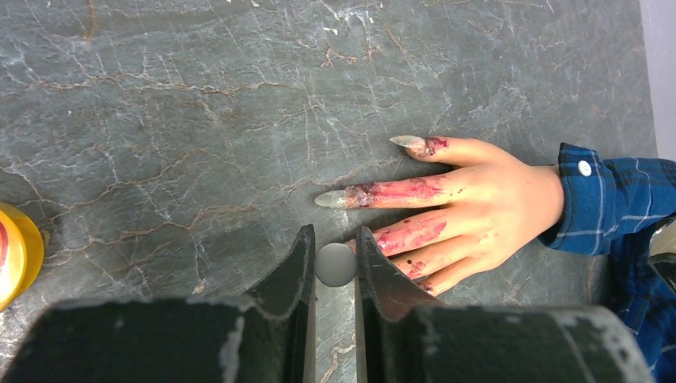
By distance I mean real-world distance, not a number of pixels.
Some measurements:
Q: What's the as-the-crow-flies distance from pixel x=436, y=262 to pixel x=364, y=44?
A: 13.6 cm.
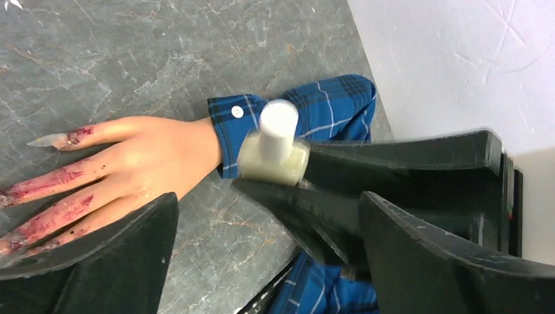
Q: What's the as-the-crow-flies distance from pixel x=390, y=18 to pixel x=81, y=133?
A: 63.3 cm.
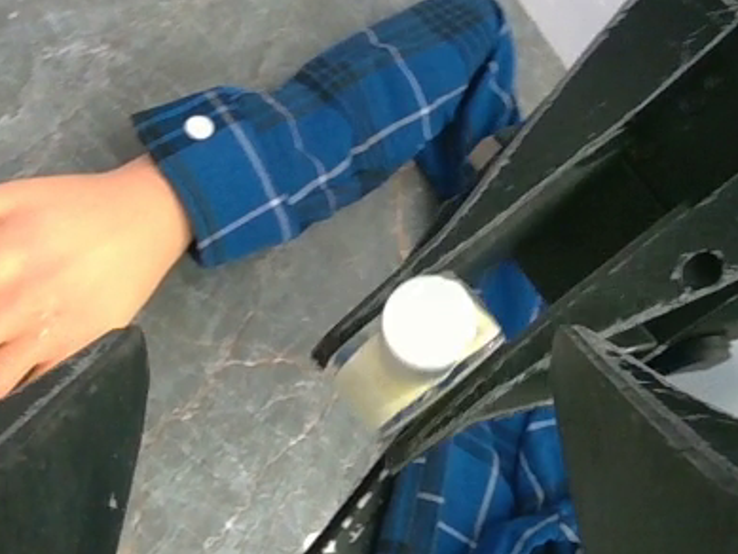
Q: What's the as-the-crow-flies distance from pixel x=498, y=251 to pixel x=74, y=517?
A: 12.2 cm.
